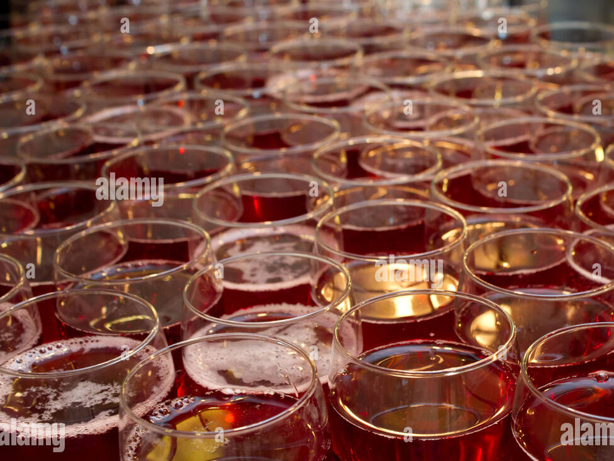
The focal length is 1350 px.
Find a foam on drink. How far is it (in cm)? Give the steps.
Position in the image: (296, 331)
Endpoints: (204, 326), (358, 344)
Size in pixels = √((358 − 204)² + (344 − 326)²) = 155 px
True size ≈ 6.2 cm
Distance = focal length × true size ÷ size in pixels = 1350 × 6.2 ÷ 155 = 54.0 cm
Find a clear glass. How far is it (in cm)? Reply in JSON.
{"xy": [225, 443], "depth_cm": 46.3}
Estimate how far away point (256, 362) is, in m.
0.52
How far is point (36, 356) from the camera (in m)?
0.56
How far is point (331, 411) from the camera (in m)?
0.51
